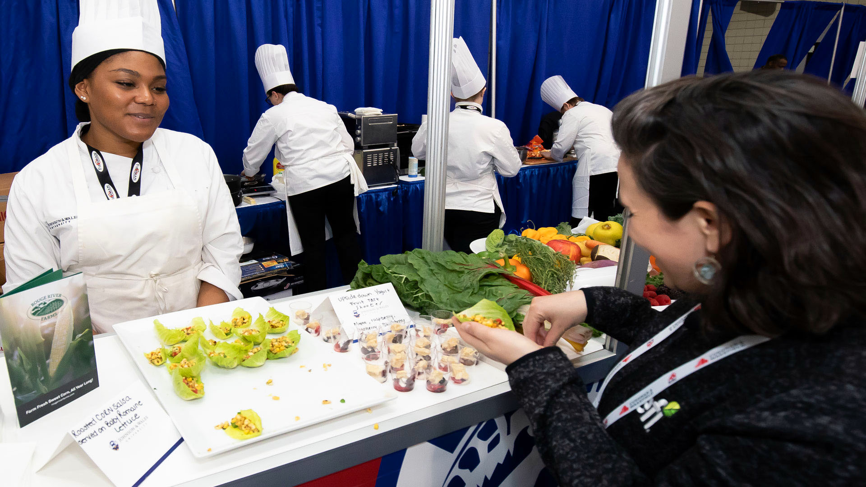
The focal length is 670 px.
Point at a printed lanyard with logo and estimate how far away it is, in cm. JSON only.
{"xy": [674, 373], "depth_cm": 94.0}
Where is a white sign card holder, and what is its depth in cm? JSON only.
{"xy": [127, 436], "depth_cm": 105.9}
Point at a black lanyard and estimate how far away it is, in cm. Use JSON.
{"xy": [108, 176], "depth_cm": 172.4}
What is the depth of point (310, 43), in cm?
394.9
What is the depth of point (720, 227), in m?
0.841
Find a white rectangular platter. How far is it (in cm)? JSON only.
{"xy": [252, 386], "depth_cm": 121.5}
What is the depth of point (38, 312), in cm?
107.6
